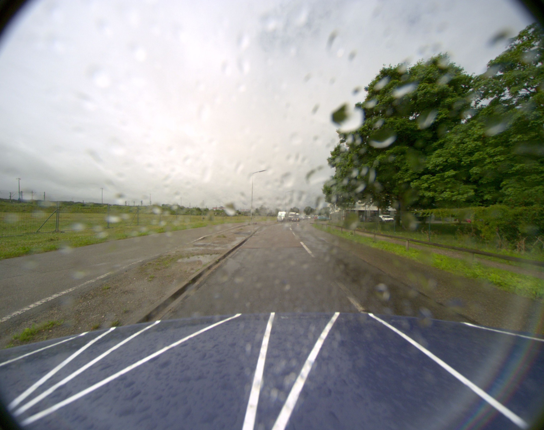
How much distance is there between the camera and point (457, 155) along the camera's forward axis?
1073 cm

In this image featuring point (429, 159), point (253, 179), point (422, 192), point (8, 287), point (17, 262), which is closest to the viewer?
point (8, 287)

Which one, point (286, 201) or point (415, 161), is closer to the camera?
point (415, 161)

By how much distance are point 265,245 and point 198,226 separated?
12.1 metres

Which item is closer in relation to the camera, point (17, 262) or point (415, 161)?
point (17, 262)

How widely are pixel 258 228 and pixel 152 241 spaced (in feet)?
42.3

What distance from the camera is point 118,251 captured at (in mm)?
7642

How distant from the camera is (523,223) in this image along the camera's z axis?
25.0 ft

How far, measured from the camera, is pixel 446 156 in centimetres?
1081

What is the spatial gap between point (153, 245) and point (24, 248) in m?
4.25

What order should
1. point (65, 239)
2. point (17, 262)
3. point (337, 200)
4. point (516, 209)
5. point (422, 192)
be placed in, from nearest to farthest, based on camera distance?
1. point (17, 262)
2. point (516, 209)
3. point (65, 239)
4. point (422, 192)
5. point (337, 200)

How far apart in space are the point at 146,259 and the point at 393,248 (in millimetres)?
10243

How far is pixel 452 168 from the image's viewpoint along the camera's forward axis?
1178 cm

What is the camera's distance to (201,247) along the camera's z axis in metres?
9.55

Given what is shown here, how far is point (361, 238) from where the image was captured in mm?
12172

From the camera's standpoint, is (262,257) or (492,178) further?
(492,178)

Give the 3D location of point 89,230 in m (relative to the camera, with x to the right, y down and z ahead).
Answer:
(-13.90, 1.02, 14.48)

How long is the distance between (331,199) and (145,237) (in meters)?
19.1

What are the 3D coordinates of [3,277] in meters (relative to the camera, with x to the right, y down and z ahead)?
(-6.27, 1.40, 4.44)

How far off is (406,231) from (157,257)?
2042 cm

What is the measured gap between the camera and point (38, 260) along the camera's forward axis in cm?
577

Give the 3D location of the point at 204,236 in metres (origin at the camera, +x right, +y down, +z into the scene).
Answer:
(-4.70, 1.37, 13.19)

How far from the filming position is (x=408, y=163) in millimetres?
13542
